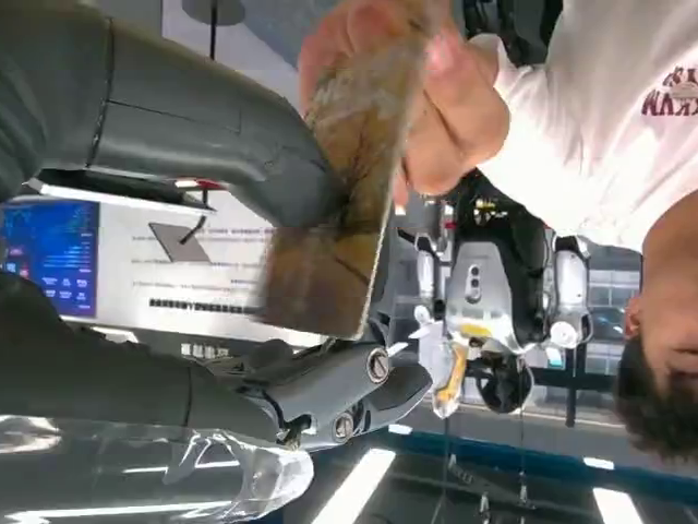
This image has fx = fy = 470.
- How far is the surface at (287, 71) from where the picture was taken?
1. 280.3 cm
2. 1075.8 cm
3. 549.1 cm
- 1. 280.3 cm
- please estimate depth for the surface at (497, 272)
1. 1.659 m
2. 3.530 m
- 1. 1.659 m
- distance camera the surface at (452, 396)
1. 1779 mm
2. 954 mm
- 1. 1779 mm
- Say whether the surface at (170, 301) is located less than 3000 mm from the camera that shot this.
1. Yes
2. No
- 2. No
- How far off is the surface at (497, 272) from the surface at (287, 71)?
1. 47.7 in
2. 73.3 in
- 2. 73.3 in
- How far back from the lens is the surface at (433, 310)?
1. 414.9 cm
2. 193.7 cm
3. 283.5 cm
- 2. 193.7 cm
